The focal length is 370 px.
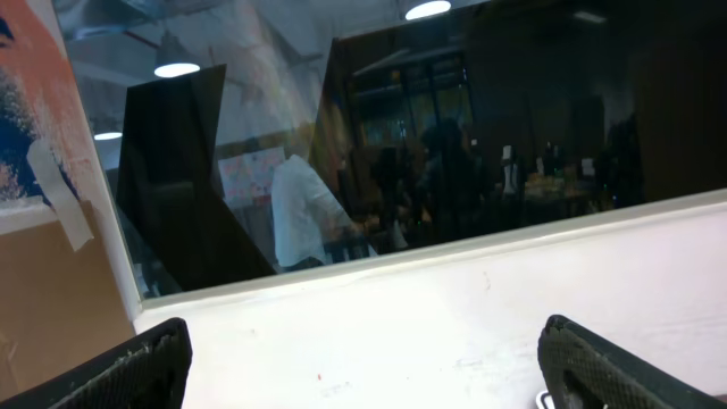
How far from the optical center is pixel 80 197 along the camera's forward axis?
66.6 centimetres

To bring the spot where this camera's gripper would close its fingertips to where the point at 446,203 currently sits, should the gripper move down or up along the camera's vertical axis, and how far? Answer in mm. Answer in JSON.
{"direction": "up", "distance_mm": 36}

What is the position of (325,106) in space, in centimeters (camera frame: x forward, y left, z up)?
(68.2, 7.5, 18.3)

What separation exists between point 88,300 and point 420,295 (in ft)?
1.943

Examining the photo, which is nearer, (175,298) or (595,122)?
(595,122)

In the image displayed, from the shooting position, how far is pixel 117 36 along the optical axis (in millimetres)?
688

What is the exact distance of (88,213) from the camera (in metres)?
0.676

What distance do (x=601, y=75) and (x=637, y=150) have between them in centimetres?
15.1

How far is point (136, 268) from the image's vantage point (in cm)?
75.5

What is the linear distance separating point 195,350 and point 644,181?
0.919 m

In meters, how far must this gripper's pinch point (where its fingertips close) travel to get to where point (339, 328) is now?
0.655

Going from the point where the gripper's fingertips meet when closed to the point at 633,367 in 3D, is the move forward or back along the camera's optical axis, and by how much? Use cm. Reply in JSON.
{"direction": "back", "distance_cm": 3.0}

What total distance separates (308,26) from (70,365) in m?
0.692

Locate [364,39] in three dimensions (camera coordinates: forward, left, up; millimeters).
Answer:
(659, 3, 298)

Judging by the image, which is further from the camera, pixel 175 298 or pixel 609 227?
pixel 175 298

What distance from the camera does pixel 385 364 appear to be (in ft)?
2.352

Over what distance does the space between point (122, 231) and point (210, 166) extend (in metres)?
0.235

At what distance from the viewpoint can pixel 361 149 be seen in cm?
68.9

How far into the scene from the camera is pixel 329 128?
688 millimetres

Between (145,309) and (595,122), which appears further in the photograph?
(145,309)

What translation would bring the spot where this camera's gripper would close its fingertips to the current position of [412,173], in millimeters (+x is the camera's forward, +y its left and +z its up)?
(595, -89, 93)

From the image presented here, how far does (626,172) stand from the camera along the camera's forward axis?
66.4 centimetres

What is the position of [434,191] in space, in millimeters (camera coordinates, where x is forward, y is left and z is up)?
(692, -129, 26)

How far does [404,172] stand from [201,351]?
21.36 inches

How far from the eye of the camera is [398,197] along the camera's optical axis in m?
0.698
